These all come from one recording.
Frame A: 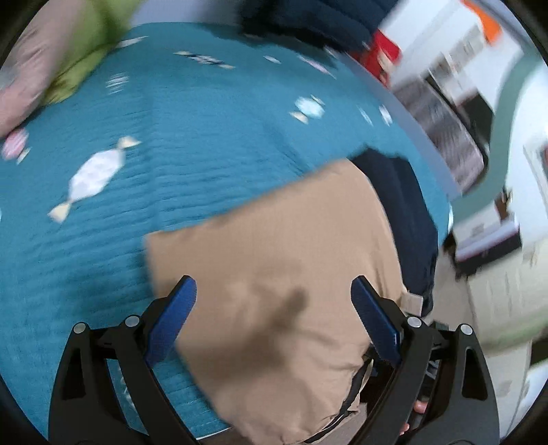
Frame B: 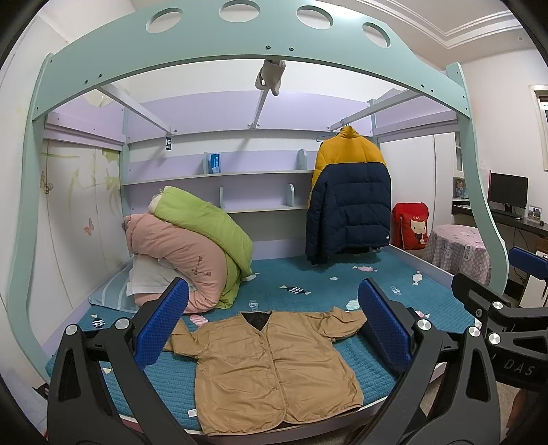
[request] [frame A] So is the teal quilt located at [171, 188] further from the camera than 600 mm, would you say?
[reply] No.
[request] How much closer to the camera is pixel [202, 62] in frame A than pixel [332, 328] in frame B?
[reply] 292 mm.
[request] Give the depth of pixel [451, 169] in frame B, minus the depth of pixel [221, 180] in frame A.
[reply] 1234 mm.
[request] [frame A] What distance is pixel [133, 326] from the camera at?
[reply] 63 mm.
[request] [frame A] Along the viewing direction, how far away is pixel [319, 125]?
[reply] 459 mm.
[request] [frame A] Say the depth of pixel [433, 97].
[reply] 617 mm.
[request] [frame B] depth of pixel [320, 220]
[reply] 1191 mm.
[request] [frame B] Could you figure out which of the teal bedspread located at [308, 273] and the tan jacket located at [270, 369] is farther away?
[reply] The teal bedspread.
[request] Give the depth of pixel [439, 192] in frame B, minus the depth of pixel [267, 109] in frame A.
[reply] 1324 mm.
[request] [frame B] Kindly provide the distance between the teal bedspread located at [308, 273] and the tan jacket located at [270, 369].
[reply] 775 mm.
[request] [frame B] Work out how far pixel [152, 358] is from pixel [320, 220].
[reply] 1171 mm.
